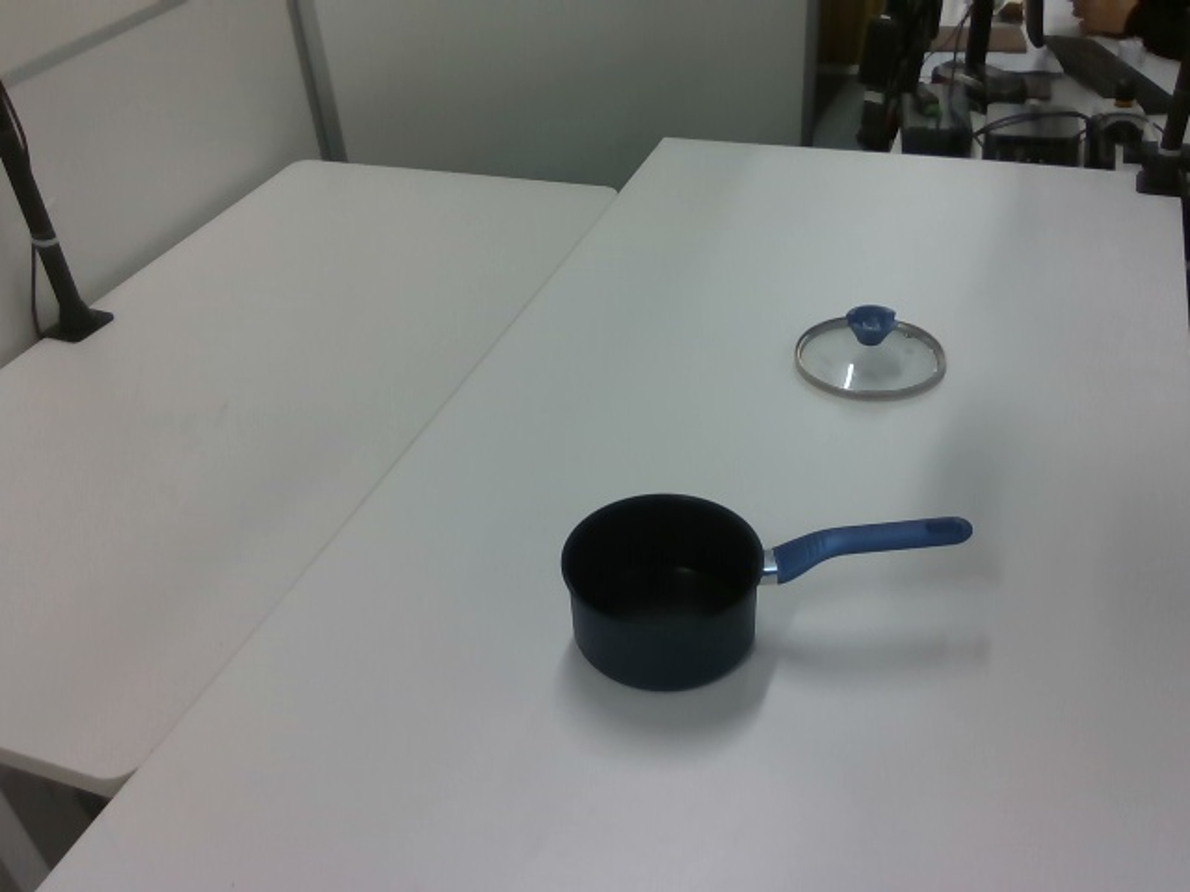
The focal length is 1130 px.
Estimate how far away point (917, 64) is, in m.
1.084
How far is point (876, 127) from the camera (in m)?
1.042
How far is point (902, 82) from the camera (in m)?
1.102
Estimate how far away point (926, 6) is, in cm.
103.1
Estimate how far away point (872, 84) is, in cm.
99.6
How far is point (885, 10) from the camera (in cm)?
99.0
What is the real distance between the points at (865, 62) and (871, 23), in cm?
3.3
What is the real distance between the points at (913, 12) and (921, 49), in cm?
7.8
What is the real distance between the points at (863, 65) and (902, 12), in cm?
5.5
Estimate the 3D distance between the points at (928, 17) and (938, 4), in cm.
5.4
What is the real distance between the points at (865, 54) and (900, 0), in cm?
5.3
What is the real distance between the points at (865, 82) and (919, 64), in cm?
12.0
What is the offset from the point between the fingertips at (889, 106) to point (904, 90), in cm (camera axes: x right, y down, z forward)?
2.2, -2.5, 2.8
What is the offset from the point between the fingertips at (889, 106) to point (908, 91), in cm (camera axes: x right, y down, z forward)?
2.5, -2.2, 2.7
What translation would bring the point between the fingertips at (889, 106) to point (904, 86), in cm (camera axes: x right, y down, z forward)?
2.1, -2.8, 2.6
